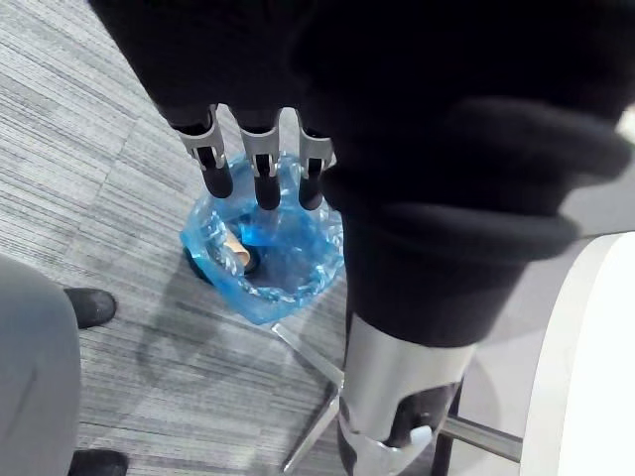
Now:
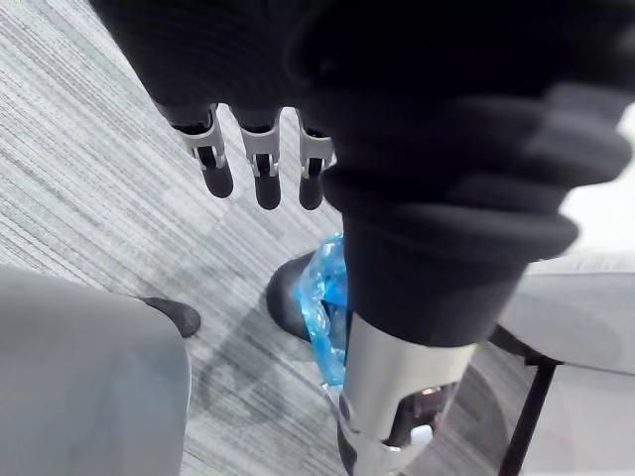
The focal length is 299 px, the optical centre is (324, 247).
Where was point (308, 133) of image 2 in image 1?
on the gripper
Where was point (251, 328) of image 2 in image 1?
[179, 294]
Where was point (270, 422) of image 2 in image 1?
[227, 378]
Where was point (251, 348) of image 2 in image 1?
[186, 314]
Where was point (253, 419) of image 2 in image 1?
[209, 381]
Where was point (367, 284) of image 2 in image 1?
on the gripper
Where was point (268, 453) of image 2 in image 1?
[233, 406]
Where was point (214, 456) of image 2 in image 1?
[176, 424]
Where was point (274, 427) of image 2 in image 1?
[233, 381]
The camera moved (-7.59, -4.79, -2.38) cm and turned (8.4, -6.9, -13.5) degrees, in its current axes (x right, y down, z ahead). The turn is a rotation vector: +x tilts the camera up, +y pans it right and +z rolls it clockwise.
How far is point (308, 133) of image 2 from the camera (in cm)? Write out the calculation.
Same point in image 1: it moves with the camera, so can't triangulate
Depth by eye: about 12.5 cm
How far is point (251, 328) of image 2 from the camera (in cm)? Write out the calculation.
Same point in image 1: (179, 294)
Lens distortion: small
Without the rotation = (179, 294) rotated by (-8.4, 6.9, 13.5) degrees = (206, 306)
Parallax in x = 206 - 251 = -45 px
Pixels from centre = 206 - 324 = -118 px
Depth = (focal length * move right - pixels from centre * move ahead) / parallax = (299 * (-7.59) - (-118) * (-2.38)) / (-45) = (-2269.41 - 280.84) / (-45) = -2550.25 / (-45) = 56.7 cm
